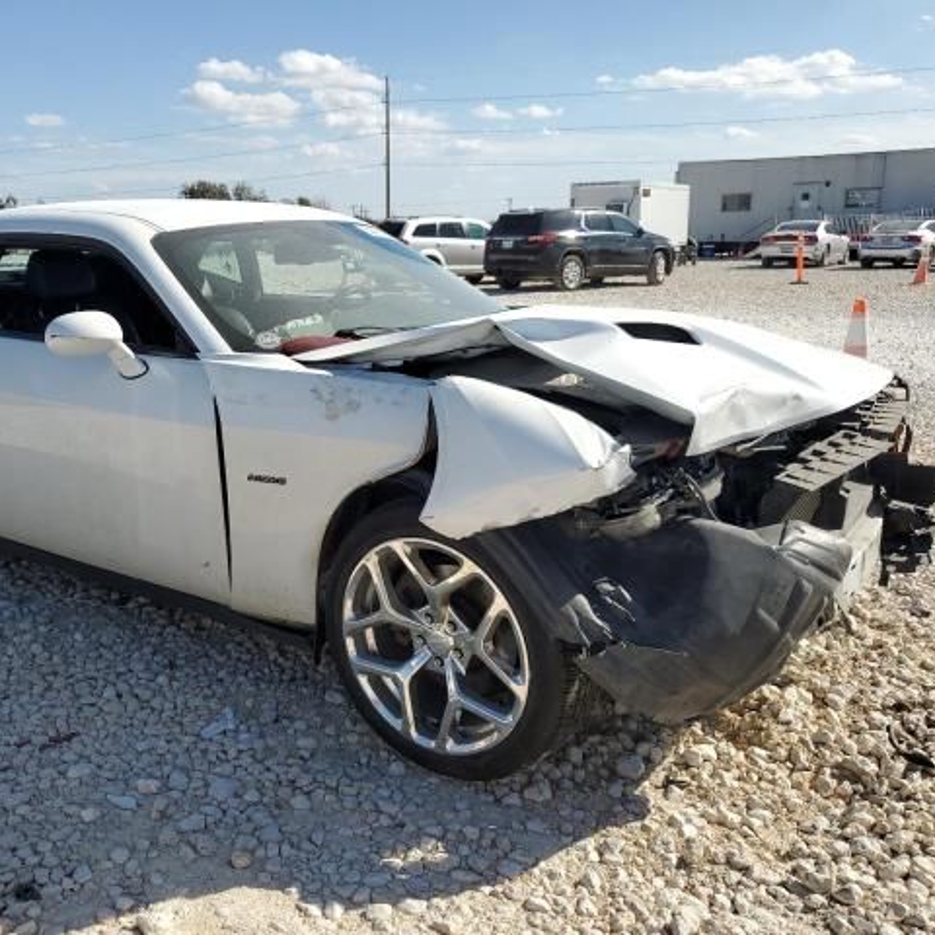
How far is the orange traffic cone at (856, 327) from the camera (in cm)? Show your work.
Edge pixels: (864, 298), (854, 355)
Actual span ≈ 26.3 cm
Span in the image = sqrt((864 - 854)^2 + (355 - 298)^2) = 58 px
Focal length ≈ 1030 px
Depth = focal length * actual span / span in the image = 1030 * 26.3 / 58 = 467.1 cm
